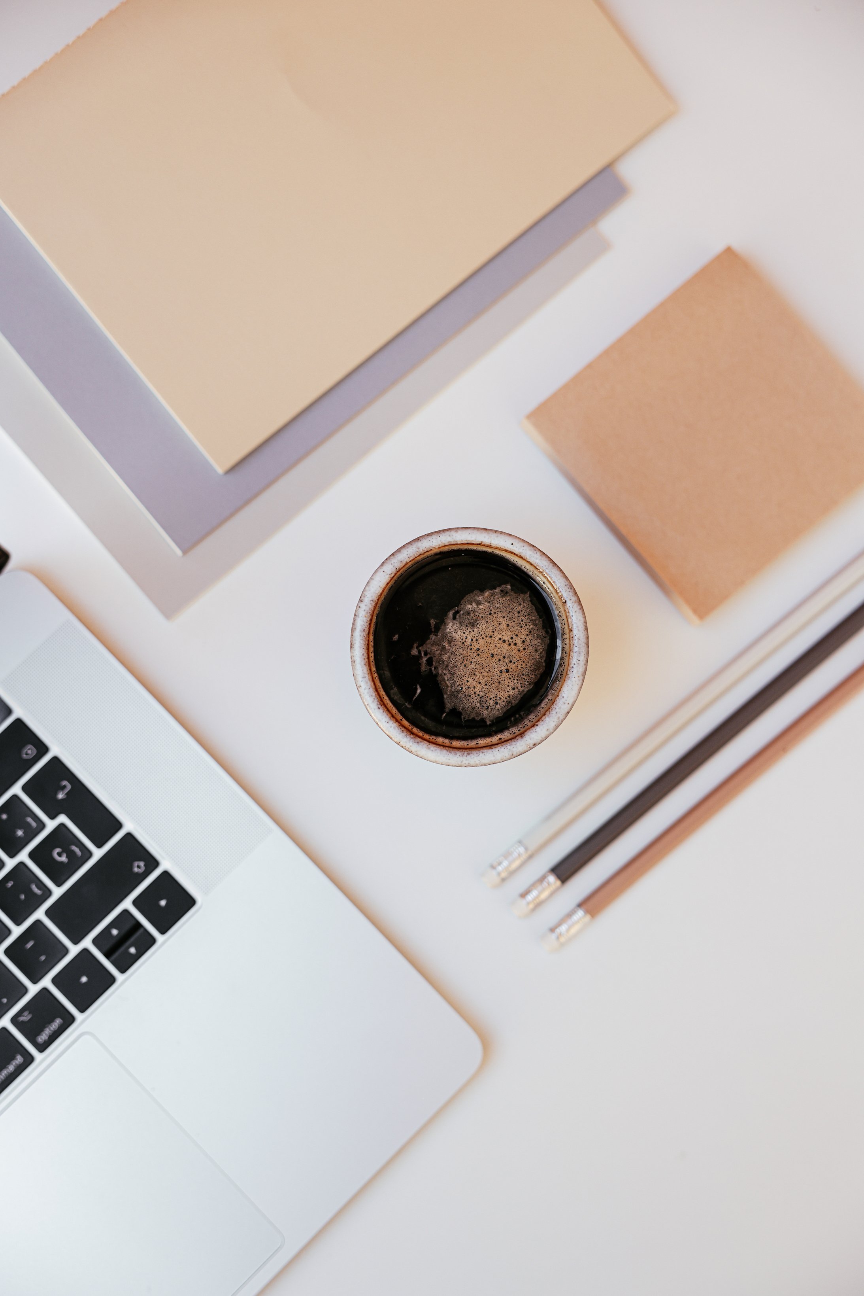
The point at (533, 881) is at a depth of 39.4 cm.
